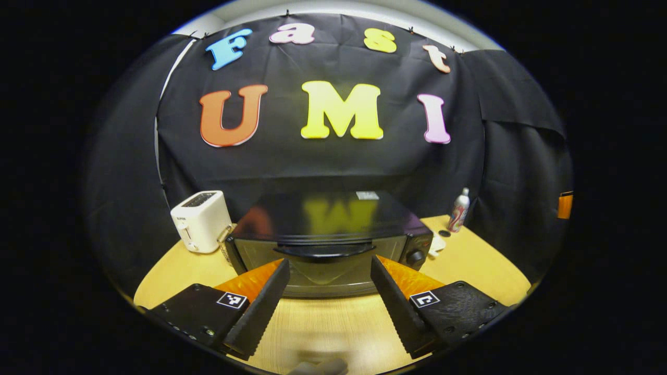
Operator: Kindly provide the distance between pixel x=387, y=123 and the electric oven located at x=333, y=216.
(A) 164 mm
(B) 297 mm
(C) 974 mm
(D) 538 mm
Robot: (D) 538 mm
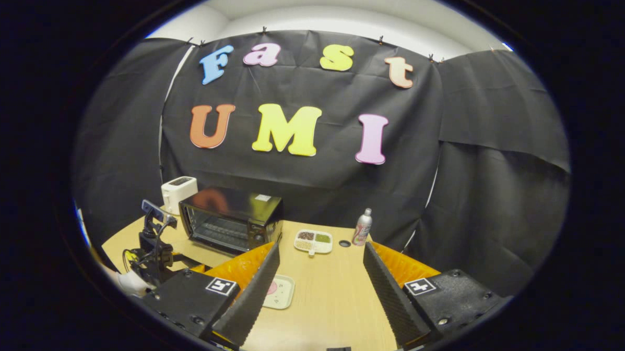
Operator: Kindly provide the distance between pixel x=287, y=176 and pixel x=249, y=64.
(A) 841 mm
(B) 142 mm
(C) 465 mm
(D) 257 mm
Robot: (A) 841 mm
